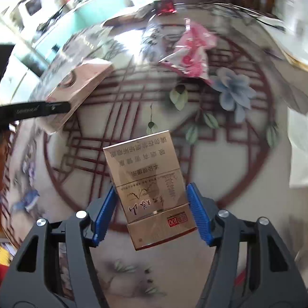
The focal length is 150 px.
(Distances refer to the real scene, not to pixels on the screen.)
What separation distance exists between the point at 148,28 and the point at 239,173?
263 millimetres

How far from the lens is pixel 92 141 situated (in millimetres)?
200

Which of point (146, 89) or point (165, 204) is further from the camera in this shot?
point (146, 89)

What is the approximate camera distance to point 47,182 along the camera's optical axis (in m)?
0.208

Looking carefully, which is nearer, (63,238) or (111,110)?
(63,238)

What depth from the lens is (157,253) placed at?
13.7cm

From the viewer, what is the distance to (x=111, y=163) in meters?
0.108

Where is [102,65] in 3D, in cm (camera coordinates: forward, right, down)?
(20.5, -9.0, -15.1)

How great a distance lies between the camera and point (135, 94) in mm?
202

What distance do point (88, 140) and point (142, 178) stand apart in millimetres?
134

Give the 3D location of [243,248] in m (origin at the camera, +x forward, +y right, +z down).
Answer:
(0.113, 0.099, 0.105)

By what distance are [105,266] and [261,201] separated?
0.682ft

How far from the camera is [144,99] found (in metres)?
0.195

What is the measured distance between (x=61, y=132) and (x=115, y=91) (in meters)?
0.125

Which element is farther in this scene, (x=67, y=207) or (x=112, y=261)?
(x=67, y=207)

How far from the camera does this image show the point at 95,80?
0.673ft

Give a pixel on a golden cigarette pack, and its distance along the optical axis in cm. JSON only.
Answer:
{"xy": [146, 179], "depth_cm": 11.0}

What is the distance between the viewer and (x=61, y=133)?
0.229 metres
